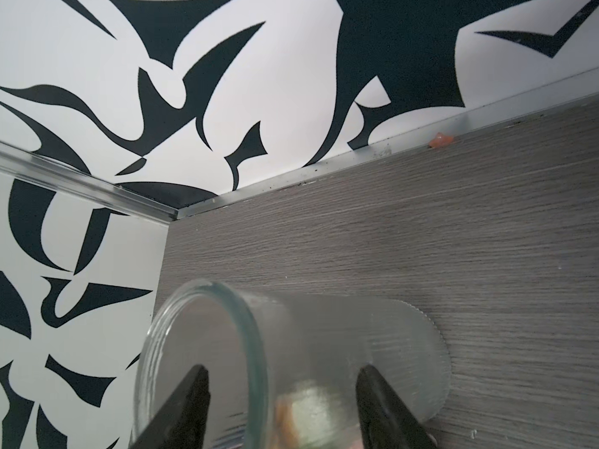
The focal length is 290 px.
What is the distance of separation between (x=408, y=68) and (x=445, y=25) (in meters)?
0.039

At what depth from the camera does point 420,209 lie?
26.9cm

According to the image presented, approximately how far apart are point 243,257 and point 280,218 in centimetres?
7.5

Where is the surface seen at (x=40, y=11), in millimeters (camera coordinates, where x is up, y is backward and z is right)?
(159, -212, -206)

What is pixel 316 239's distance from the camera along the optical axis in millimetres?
329

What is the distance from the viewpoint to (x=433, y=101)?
27.7 centimetres

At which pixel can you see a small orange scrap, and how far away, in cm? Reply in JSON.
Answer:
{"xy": [441, 139], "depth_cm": 28.0}

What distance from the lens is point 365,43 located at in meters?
0.229

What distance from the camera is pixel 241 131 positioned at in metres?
0.341

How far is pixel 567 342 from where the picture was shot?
0.191 m

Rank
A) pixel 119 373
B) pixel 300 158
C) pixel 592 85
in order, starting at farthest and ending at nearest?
pixel 119 373 > pixel 300 158 > pixel 592 85

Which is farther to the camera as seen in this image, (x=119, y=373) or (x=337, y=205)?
(x=119, y=373)

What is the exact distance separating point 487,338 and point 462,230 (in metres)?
0.078

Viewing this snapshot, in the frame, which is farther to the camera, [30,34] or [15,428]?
[15,428]

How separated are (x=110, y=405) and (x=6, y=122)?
1.433 ft

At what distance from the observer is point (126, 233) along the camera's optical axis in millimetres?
529

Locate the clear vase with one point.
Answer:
[315, 333]

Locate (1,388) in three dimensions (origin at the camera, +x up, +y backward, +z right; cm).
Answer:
(-21.1, -37.8, -41.0)

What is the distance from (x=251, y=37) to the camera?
0.754ft
